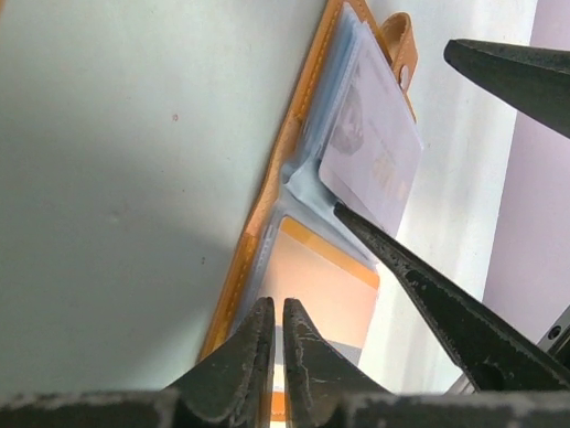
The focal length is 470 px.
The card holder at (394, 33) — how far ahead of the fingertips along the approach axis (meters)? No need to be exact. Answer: 0.12 m or so.
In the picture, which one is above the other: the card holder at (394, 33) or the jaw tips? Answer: In the picture, the card holder at (394, 33) is above the jaw tips.
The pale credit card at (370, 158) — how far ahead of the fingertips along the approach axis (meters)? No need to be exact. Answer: 0.07 m or so.
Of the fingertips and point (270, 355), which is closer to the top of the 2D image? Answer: The fingertips are closer to the top edge than point (270, 355).
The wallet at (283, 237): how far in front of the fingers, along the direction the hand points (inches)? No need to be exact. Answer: 1 in along the approach axis.
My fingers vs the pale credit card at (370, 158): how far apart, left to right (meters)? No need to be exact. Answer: Probably 0.04 m right.
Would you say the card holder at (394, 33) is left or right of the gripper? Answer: Right, judging by the image.
